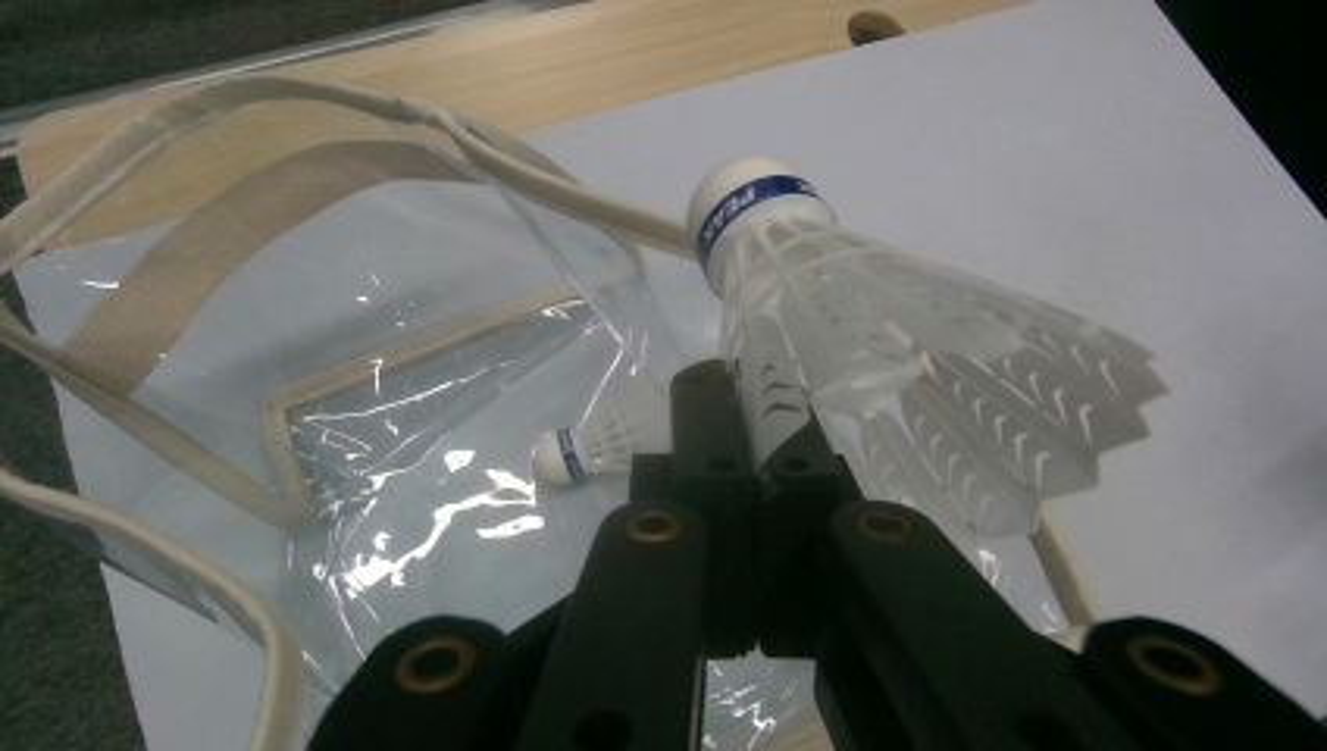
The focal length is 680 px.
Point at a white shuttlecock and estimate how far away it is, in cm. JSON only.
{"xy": [624, 430], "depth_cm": 35.4}
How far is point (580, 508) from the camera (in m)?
0.342
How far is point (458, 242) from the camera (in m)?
0.374
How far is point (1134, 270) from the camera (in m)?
0.464
